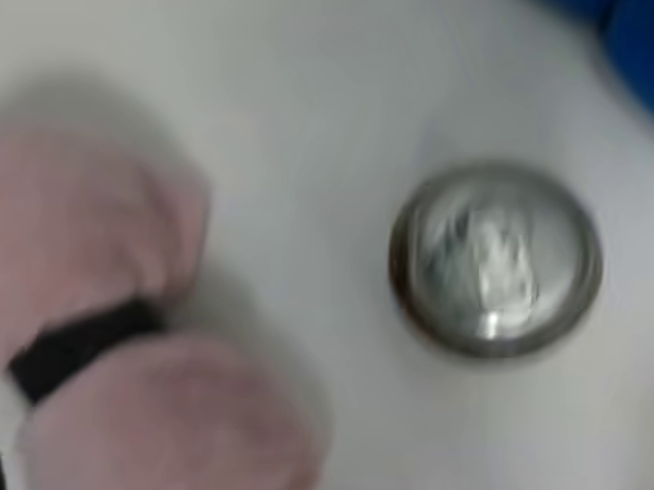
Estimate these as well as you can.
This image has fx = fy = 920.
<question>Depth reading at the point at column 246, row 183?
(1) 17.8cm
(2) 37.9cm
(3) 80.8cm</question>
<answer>2</answer>
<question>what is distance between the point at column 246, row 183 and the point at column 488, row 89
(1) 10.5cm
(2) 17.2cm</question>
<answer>1</answer>
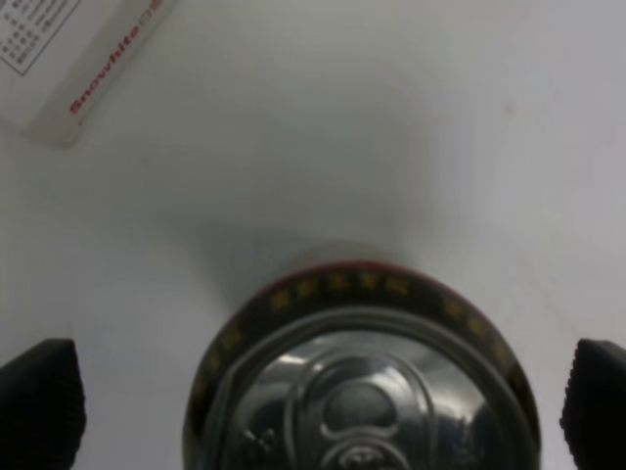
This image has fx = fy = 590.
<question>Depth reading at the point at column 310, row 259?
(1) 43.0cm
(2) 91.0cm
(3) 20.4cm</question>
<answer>3</answer>
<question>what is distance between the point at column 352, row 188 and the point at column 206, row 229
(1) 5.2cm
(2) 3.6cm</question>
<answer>1</answer>
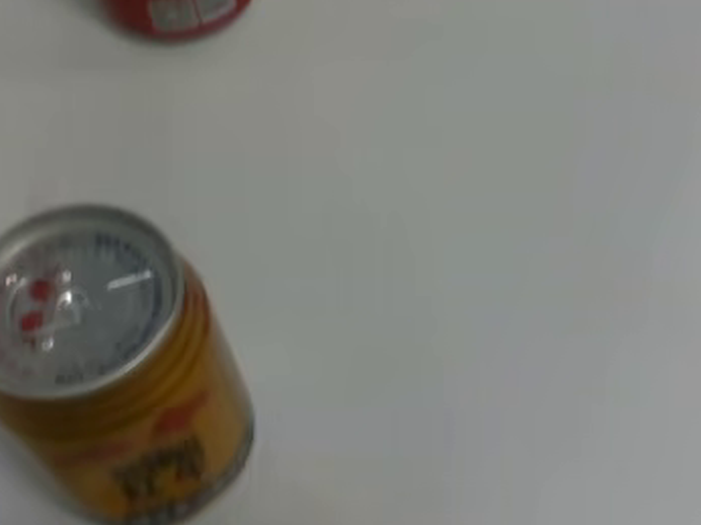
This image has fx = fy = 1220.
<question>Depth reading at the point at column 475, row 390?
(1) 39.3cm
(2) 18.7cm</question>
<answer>1</answer>
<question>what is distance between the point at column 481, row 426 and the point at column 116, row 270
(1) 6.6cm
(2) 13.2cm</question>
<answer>2</answer>
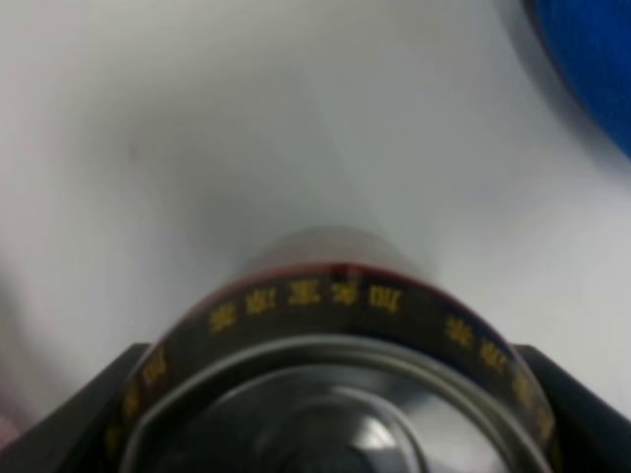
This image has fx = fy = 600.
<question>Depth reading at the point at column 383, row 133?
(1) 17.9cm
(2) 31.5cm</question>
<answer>1</answer>
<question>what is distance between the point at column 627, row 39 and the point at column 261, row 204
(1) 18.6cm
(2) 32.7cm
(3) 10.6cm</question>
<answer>3</answer>
